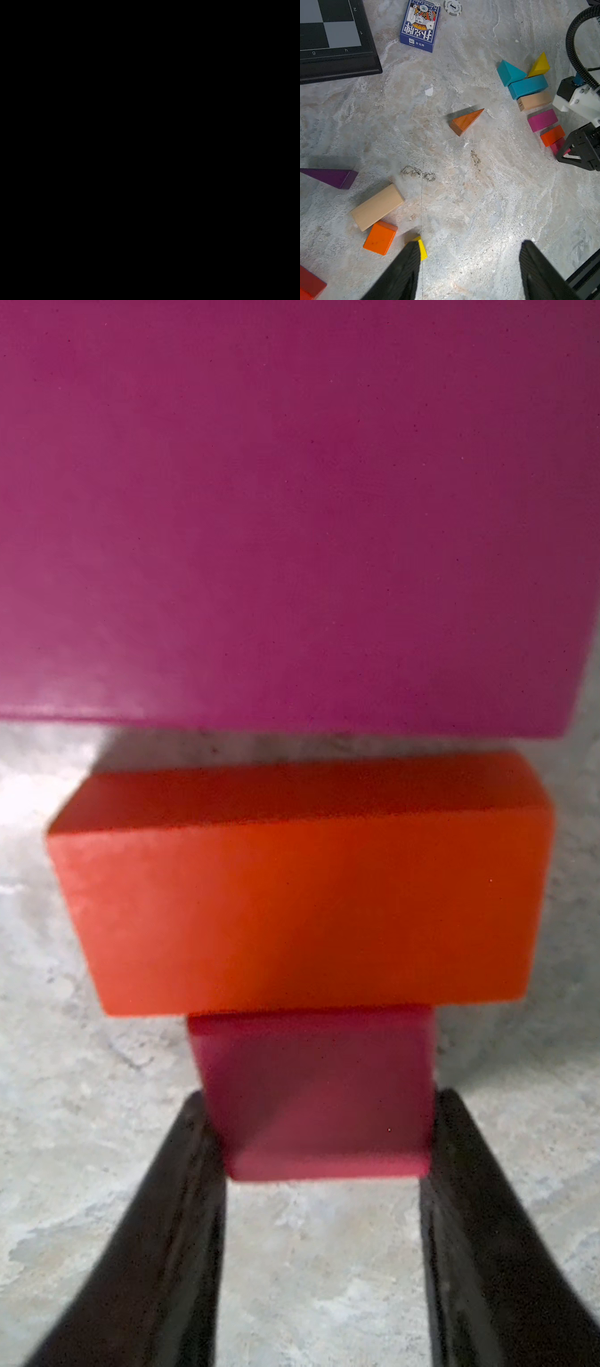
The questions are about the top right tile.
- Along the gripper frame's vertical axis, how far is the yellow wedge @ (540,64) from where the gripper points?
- 0.083 metres up
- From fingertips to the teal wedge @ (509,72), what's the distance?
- 0.316 metres
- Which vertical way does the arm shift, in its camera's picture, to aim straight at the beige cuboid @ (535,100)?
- Up
